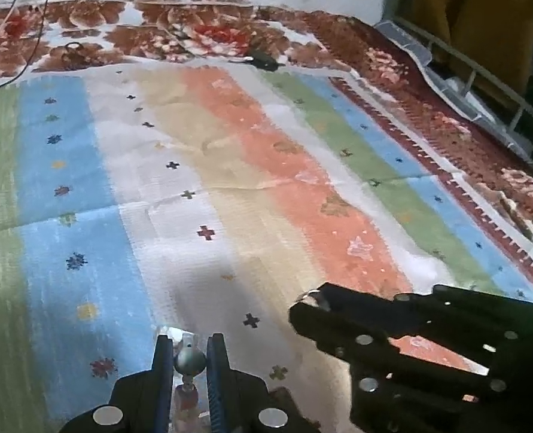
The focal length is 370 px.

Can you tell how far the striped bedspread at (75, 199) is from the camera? Judging by eye, the striped bedspread at (75, 199) is 0.38 metres from the camera.
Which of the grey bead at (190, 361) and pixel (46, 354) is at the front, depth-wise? Looking at the grey bead at (190, 361) and pixel (46, 354), the camera sits closer to the grey bead at (190, 361).
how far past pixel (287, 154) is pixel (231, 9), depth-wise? The front-to-back separation from pixel (287, 154) back to pixel (231, 9) is 0.39 metres.
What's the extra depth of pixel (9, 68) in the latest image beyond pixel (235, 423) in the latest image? From the viewpoint, pixel (9, 68) in the latest image is farther than pixel (235, 423) in the latest image by approximately 0.50 metres.
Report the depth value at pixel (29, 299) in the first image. The depth of pixel (29, 299) in the first image is 0.28 metres.
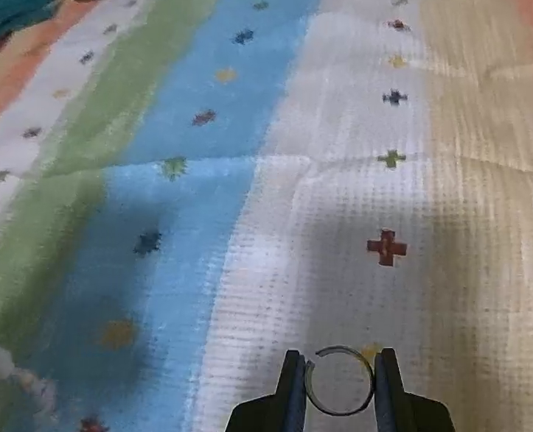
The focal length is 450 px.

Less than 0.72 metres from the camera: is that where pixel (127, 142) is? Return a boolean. true
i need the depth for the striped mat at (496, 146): The striped mat at (496, 146) is at a depth of 0.25 metres.
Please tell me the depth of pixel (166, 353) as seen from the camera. Along the camera's viewing axis, pixel (166, 353) is 0.22 metres out.
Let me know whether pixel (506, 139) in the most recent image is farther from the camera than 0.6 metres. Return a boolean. false
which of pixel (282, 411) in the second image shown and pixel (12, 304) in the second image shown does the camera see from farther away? Of pixel (282, 411) in the second image shown and pixel (12, 304) in the second image shown, the one sitting further away is pixel (12, 304) in the second image shown.
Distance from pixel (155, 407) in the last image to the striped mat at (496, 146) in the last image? The vector from the striped mat at (496, 146) in the last image to pixel (155, 407) in the last image has a length of 0.24 metres.
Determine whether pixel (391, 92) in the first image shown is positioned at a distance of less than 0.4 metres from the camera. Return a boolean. false
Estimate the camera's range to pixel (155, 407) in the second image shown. Seen from the camera, pixel (155, 407) in the second image shown lies at a depth of 0.21 metres.
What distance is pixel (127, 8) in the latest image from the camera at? The distance between the camera and pixel (127, 8) in the latest image comes out to 0.53 metres.
